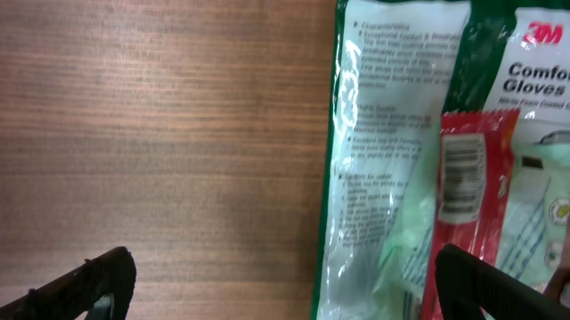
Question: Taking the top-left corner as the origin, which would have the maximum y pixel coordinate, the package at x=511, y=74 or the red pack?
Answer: the red pack

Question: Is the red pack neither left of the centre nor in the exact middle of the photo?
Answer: yes

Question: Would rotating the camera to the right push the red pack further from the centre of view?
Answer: no

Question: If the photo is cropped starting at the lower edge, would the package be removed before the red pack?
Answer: no

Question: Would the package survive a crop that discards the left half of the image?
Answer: yes

